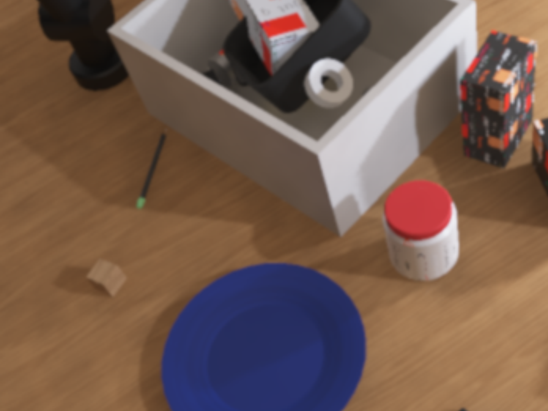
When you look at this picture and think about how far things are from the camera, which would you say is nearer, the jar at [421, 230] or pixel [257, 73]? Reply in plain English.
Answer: The jar at [421, 230] is nearer the lens.
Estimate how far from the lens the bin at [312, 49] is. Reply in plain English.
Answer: Somewhere near 108 cm.
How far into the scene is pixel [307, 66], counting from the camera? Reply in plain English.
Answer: 110 cm or so.
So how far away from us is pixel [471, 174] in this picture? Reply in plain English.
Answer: I'd estimate 110 cm.
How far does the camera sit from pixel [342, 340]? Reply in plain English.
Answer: It's roughly 98 cm from the lens.
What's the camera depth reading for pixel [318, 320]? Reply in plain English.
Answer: Approximately 101 cm.
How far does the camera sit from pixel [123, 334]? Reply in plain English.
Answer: Approximately 107 cm.
